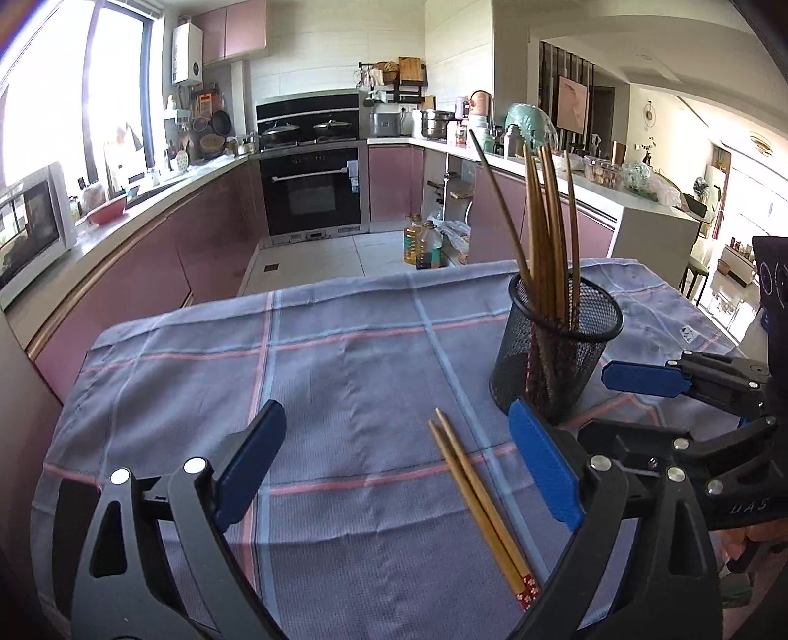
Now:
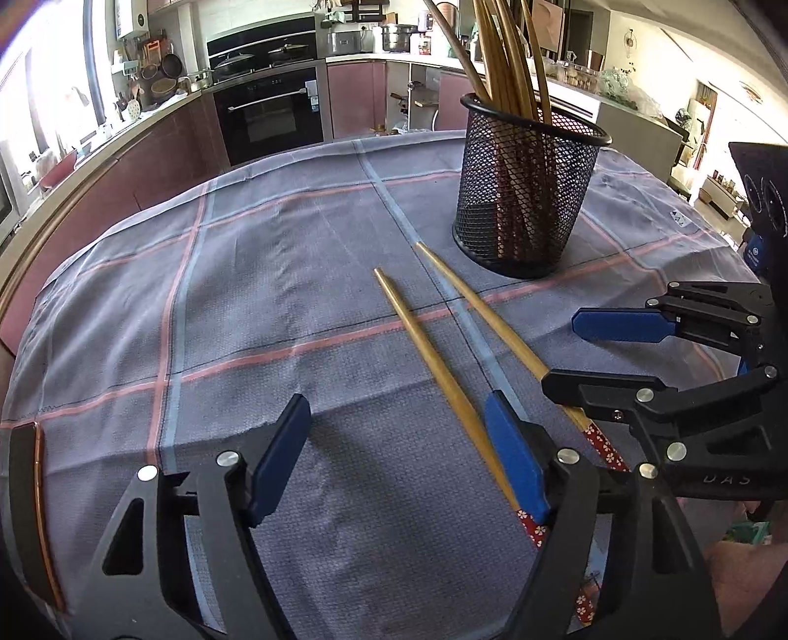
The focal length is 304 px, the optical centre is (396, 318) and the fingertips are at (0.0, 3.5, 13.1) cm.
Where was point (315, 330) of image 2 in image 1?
[383, 469]
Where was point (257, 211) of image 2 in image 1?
[324, 343]
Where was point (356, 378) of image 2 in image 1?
[413, 506]
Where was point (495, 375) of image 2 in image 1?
[511, 506]
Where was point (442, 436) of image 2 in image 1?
[471, 547]
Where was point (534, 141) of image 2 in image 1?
[561, 343]
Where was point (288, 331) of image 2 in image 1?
[362, 467]
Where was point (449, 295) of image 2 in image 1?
[483, 444]
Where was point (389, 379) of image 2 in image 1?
[437, 507]
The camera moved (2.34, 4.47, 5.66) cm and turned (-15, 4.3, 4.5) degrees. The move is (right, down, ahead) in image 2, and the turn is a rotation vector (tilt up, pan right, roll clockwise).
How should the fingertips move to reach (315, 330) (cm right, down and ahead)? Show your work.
Same point in image 1: (383, 469)
Lens distortion: small
Without the rotation = (383, 469) rotated by (15, -4.3, -4.5) degrees = (370, 381)
Parallax in x = 370 − 315 = 55 px
Pixels from centre = 370 − 396 = -26 px
Depth = (focal length × move right − pixels from centre × move ahead) / parallax = (304 × 2.34 − (-26) × 5.66) / 55 = (711.36 − (-147.16)) / 55 = 858.52 / 55 = 15.6 cm
Right of the camera = (x − centre x) × depth / focal length = (315 − 396) × 15.6 / 304 = -4.2 cm
Down from the camera = (y − centre y) × depth / focal length = (330 − 318) × 15.6 / 304 = 0.6 cm
From the fingertips = (right, down, depth) − fingertips = (-4.2, 0.6, 15.6) − (0.0, 3.5, 13.1) = (-4.2, -2.9, 2.5) cm
Would the fingertips close on that exact spot? no
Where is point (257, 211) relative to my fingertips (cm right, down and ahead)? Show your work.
Same point in image 1: (324, 343)
Lens distortion: too large to triangulate
Estimated depth ≈ 21.9 cm
Right of the camera ≈ -11.3 cm
Down from the camera ≈ -8.7 cm
From the fingertips = (right, down, depth) − fingertips = (-11.3, -8.7, 21.9) − (0.0, 3.5, 13.1) = (-11.3, -12.2, 8.8) cm
Would the fingertips close on that exact spot? no
